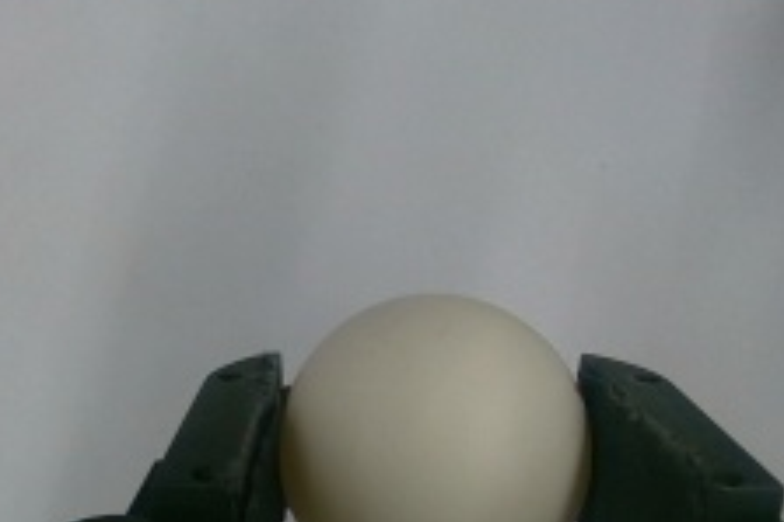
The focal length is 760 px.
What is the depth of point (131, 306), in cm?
24.1
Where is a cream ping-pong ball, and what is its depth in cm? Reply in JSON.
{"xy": [432, 429], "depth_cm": 7.6}
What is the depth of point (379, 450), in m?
0.077
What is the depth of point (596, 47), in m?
0.228
